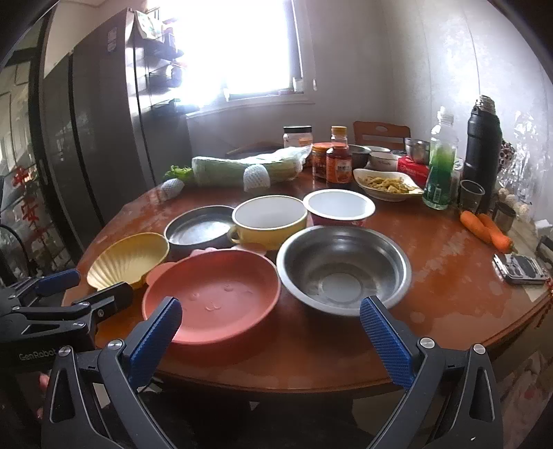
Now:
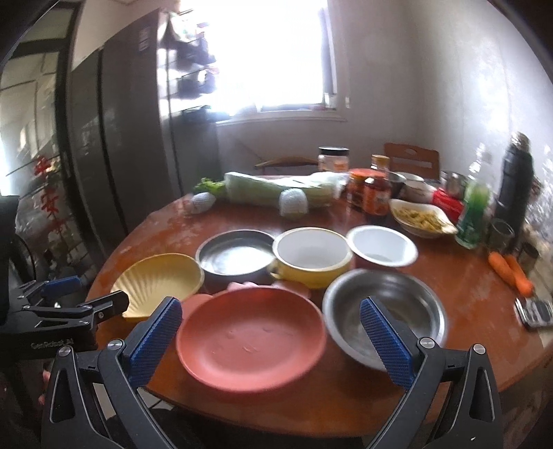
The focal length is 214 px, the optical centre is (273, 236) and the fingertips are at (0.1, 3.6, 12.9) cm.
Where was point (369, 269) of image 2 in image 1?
[325, 225]
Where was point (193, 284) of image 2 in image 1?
[160, 256]
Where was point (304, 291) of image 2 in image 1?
[261, 250]
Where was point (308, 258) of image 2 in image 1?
[265, 221]
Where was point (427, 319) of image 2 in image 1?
[389, 270]
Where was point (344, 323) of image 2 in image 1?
[302, 278]
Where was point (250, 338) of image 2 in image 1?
[211, 298]
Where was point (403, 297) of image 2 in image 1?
[362, 250]
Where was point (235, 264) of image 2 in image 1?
[199, 235]
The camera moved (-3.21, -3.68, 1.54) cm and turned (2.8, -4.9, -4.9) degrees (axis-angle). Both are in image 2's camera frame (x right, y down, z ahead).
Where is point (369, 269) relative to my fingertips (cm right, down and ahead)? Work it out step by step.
Same point in image 1: (325, 225)
Lens distortion: too large to triangulate
Estimated depth ≈ 25.1 cm
Right of the camera ≈ 12.3 cm
Down from the camera ≈ 4.3 cm
From the fingertips = (right, down, depth) − fingertips = (12.3, 4.3, 25.1) − (0.1, 3.6, 12.9) = (12.2, 0.7, 12.2) cm
If I closed now, would that point be between the fingertips? no
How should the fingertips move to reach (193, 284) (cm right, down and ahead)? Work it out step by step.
Same point in image 1: (160, 256)
Lens distortion: too large to triangulate
Estimated depth ≈ 28.3 cm
Right of the camera ≈ -11.3 cm
Down from the camera ≈ 6.9 cm
From the fingertips = (right, down, depth) − fingertips = (-11.3, 6.9, 28.3) − (0.1, 3.6, 12.9) = (-11.4, 3.3, 15.4) cm
If I closed now, would that point be between the fingertips? no
